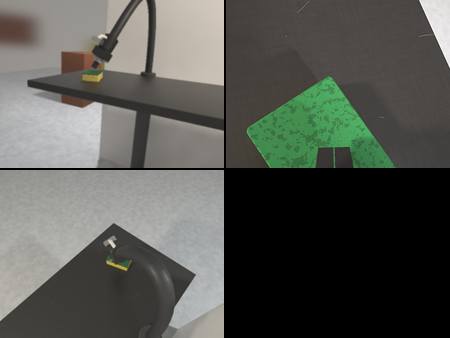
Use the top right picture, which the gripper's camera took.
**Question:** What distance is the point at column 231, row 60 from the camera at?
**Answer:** 15.1 cm

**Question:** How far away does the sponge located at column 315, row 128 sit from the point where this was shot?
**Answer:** 12.2 cm

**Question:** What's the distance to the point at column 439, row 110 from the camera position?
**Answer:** 20.3 cm

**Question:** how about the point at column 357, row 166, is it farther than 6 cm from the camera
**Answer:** yes

